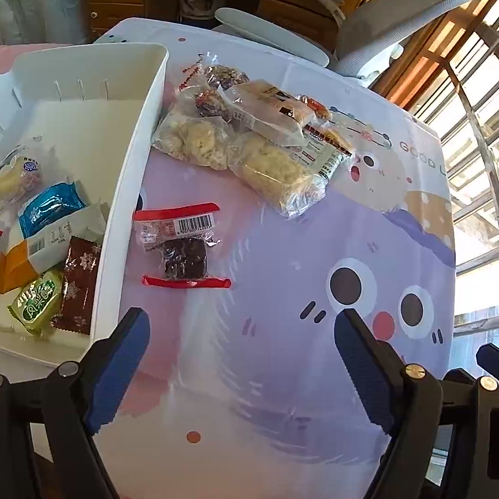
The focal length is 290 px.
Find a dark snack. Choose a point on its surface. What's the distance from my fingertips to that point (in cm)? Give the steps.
Where the fingertips would meet: at (238, 312), depth ≈ 13.1 cm
Dark snack: at (185, 255), depth ≈ 24.8 cm
Ahead = object depth − fingertip depth = 24.8 − 13.1 = 11.7 cm
Right of the fingertips ≈ -4.7 cm
Down from the fingertips ≈ -2.0 cm
Straight-line distance = √(ahead² + right² + down²) = √(11.7² + (-4.7)² + (-2.0)²) = 12.8 cm
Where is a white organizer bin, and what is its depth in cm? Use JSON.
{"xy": [93, 101], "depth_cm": 31.1}
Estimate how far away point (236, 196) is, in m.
0.298
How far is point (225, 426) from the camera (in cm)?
21.6
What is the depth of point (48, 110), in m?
0.297
